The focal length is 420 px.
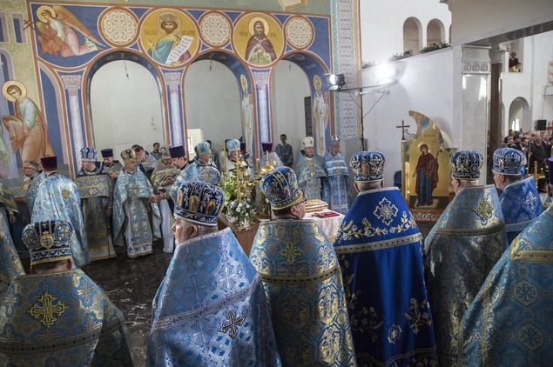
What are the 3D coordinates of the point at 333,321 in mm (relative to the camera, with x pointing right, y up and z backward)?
(324, -779, -2363)

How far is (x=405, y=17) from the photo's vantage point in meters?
13.3

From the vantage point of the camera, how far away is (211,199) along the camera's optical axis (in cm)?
204

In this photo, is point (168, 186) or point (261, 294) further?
point (168, 186)

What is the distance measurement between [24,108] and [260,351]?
8.48 meters

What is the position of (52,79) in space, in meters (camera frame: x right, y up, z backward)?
(-4.68, 2.18, -8.79)

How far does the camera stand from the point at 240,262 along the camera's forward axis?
206 centimetres

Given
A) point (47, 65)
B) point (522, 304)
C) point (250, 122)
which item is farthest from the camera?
point (250, 122)

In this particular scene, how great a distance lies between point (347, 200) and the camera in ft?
32.1

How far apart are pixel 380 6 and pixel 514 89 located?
781 cm

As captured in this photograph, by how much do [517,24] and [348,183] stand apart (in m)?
4.69

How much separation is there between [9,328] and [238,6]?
9.70 metres

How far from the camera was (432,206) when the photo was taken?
8383mm

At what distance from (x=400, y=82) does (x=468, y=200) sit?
775cm

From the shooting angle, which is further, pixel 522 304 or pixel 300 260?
pixel 300 260

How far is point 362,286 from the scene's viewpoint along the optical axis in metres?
2.83

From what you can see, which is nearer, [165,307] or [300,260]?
[165,307]

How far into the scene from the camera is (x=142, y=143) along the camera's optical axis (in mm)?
14952

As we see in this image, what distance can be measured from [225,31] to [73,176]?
16.0 feet

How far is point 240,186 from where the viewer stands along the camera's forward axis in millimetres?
5190

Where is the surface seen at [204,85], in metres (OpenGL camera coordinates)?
(-2.71, 3.68, -15.74)

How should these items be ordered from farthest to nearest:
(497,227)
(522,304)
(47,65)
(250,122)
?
(250,122), (47,65), (497,227), (522,304)

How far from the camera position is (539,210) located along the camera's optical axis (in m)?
3.56
